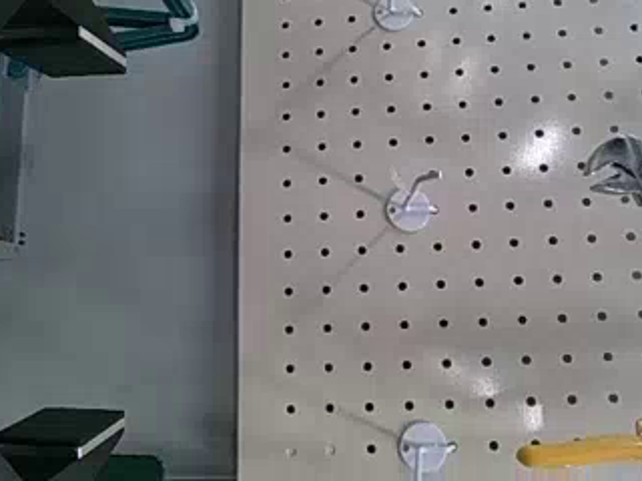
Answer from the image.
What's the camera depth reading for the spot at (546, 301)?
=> 31.1 cm
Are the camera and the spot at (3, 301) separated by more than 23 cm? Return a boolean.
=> true
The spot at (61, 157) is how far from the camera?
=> 41.5 cm
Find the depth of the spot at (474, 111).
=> 34.4 cm
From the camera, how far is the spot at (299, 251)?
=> 34.1 cm
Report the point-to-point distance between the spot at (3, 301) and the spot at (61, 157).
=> 14.0 cm
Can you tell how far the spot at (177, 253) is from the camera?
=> 38.2 cm
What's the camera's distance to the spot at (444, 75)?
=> 35.3 cm
